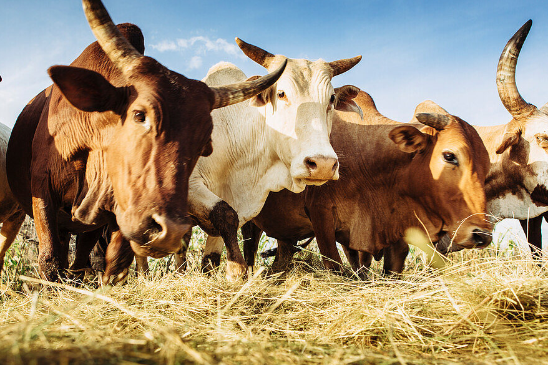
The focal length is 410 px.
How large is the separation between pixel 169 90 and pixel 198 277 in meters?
1.27

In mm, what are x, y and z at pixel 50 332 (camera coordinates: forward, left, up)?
(1630, 899, -601)

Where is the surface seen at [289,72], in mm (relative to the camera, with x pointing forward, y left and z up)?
(3691, -136, 991)

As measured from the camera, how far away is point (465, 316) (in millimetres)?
1925

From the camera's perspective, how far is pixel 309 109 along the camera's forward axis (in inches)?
138

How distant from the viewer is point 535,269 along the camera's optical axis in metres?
2.47

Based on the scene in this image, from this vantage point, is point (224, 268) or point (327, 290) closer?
point (327, 290)

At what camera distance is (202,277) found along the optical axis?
9.48ft

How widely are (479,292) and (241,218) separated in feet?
7.07

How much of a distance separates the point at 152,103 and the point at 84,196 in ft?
2.85

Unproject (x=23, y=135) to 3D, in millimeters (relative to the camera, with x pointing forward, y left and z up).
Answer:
(3541, 2193, 415)

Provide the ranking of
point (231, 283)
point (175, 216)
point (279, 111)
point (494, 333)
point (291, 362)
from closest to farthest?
1. point (291, 362)
2. point (494, 333)
3. point (175, 216)
4. point (231, 283)
5. point (279, 111)

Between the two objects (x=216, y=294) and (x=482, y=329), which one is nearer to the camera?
(x=482, y=329)

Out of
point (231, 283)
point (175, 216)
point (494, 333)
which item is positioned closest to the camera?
point (494, 333)

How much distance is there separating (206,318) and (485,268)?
1.72 m

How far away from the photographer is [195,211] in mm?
3178

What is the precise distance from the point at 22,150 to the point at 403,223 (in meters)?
3.74

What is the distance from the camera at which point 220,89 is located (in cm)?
297

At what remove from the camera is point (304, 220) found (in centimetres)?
486

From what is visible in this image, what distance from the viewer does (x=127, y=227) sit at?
7.38ft

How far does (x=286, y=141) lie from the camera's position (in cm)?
352

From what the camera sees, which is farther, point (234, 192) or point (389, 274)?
point (389, 274)

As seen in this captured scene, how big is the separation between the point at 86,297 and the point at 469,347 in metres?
2.00
